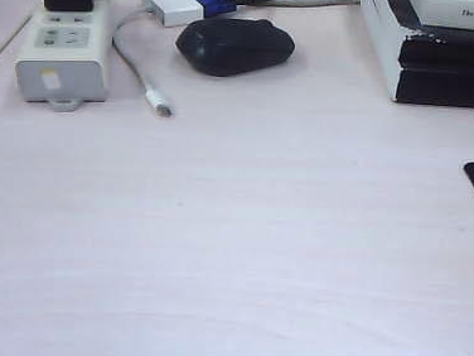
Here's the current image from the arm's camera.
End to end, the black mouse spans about 9.6cm.
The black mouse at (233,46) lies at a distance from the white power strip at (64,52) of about 12.4cm.
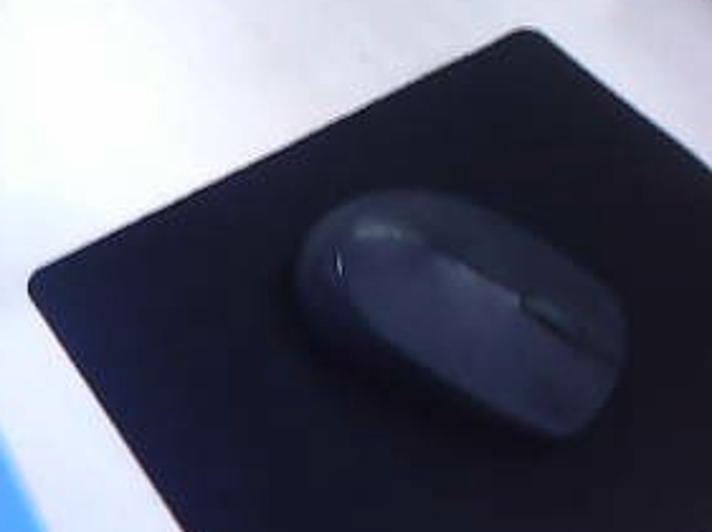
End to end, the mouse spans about 9.6cm.
